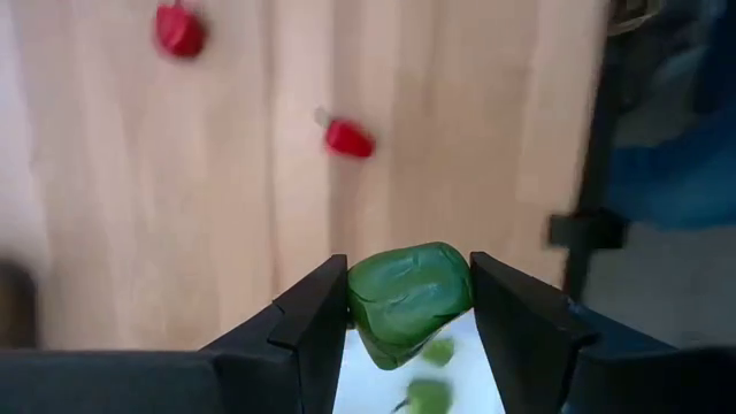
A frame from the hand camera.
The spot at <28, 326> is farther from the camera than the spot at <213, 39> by 0.060m.
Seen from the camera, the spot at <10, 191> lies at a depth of 0.305m.
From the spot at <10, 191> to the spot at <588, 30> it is 0.460m.
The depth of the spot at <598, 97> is 0.258m.
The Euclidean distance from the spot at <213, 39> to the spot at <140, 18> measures 0.055m.
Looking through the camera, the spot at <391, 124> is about 0.272m away.
